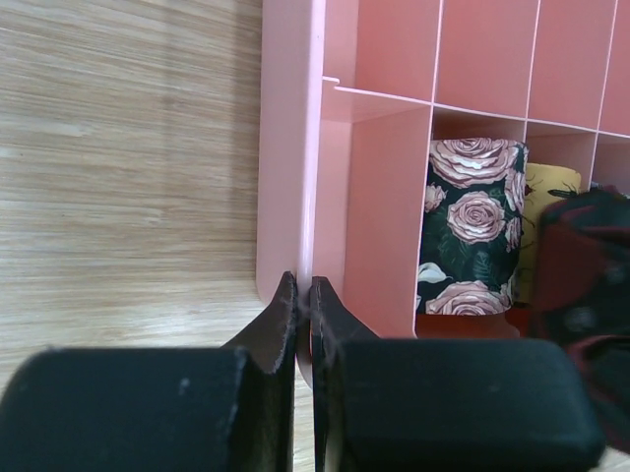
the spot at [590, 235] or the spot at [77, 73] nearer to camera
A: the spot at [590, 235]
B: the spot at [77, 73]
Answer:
A
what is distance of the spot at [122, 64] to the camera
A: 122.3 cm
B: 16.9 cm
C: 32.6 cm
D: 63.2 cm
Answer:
B
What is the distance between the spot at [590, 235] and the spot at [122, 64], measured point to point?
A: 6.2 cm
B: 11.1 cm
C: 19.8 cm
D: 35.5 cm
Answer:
C
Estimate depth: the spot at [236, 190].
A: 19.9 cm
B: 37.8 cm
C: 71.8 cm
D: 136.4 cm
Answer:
A
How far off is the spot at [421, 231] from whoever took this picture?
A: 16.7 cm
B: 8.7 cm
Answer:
A
